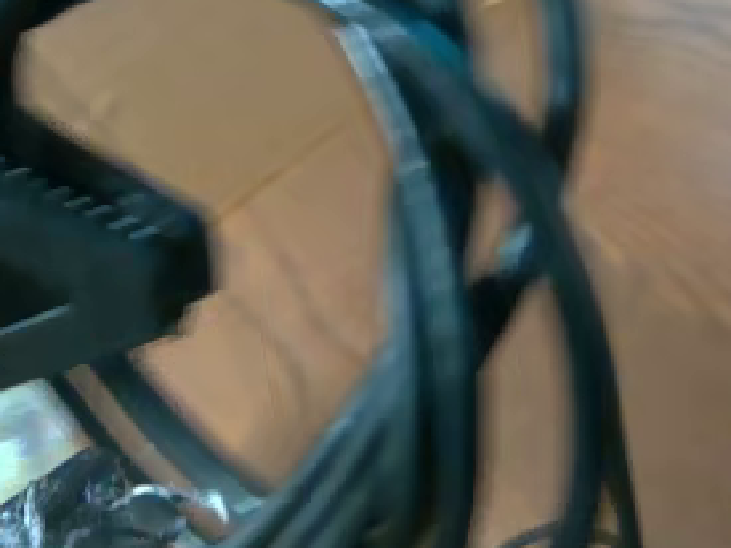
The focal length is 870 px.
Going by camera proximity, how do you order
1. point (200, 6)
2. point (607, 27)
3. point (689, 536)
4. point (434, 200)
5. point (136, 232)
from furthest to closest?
1. point (200, 6)
2. point (607, 27)
3. point (689, 536)
4. point (136, 232)
5. point (434, 200)

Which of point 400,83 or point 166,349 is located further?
point 166,349

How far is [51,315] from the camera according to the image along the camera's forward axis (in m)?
0.13

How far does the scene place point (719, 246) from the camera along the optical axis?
56.5 cm

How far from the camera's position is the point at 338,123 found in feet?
3.40

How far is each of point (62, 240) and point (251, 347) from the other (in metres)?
0.68

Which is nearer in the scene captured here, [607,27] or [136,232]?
[136,232]

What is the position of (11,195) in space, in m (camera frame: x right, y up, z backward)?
(-0.050, 0.011, -0.124)

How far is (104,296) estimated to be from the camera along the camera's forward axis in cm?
12.8

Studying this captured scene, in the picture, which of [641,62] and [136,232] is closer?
[136,232]

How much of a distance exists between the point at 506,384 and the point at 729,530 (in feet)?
0.61

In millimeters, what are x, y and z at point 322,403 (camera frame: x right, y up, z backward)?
(-31, -99, -685)

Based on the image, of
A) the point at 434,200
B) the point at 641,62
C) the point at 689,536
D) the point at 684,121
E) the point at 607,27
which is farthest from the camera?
the point at 607,27

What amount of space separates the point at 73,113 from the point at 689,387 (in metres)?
0.70

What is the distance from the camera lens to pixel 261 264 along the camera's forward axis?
895 mm

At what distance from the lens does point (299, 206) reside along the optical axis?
937 mm

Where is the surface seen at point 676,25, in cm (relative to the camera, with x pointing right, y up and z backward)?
(29.5, 23.5, -78.4)

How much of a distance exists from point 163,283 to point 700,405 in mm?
431

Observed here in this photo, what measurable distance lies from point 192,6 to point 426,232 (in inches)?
34.95

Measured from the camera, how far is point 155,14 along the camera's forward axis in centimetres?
91.5

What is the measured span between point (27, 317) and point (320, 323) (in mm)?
632

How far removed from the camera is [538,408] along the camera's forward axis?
55.7 cm

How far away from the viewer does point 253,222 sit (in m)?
0.97
